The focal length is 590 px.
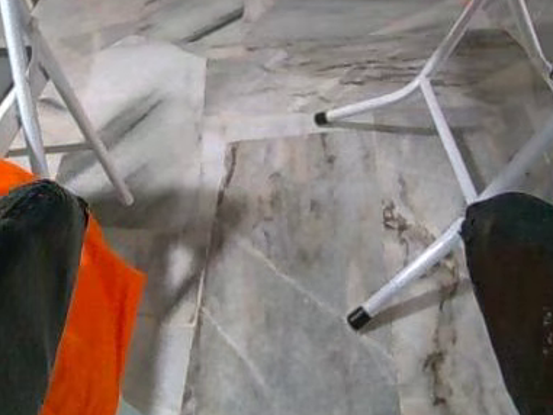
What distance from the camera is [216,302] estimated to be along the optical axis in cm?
97.2

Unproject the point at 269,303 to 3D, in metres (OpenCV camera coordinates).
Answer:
(-0.013, 0.155, 0.961)

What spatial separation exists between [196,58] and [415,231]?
30.12 inches

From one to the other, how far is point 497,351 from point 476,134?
3.855 ft

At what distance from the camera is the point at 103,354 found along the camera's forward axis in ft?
1.00

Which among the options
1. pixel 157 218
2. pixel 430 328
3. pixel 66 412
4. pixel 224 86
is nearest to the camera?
pixel 66 412

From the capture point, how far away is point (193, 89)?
1397 mm

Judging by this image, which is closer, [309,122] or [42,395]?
[42,395]

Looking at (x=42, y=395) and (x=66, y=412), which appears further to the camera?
(x=66, y=412)

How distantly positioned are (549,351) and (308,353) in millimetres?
838

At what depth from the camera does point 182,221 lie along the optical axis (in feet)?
3.62

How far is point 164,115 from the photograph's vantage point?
4.393 ft

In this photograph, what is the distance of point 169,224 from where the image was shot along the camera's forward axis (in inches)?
43.40

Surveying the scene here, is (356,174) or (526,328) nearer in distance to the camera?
(526,328)

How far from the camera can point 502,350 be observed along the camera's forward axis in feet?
0.31

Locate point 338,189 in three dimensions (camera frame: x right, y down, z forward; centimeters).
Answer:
(11.6, -3.5, 112.6)

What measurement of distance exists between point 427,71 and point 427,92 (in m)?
0.04

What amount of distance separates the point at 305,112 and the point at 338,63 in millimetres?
201

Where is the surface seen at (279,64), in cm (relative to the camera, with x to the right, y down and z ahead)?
(0.5, -35.0, 143.7)

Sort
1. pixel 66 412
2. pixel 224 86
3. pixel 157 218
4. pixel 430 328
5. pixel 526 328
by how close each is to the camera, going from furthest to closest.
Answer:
pixel 224 86
pixel 157 218
pixel 430 328
pixel 66 412
pixel 526 328

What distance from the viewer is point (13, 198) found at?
0.274 ft

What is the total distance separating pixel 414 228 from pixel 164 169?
20.18 inches

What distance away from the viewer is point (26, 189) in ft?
0.29
